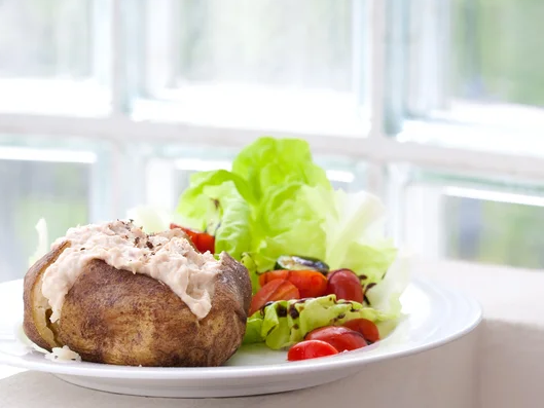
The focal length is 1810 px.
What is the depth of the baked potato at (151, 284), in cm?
78.0
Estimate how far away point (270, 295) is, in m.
0.891
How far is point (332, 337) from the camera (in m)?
0.833
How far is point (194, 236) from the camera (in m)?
0.960
